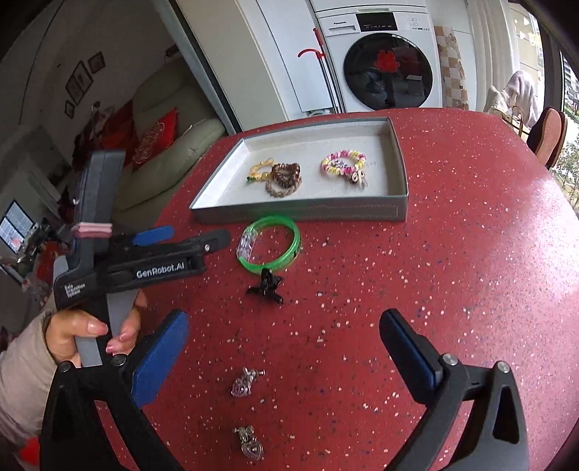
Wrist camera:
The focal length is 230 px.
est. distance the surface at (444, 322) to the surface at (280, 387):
5.9 inches
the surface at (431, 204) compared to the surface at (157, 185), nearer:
the surface at (431, 204)
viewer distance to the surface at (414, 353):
2.7 inches
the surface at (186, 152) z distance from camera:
35.2 inches
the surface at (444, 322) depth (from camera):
5.8 inches
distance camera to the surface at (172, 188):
40.5 inches
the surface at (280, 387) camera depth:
6.2 inches
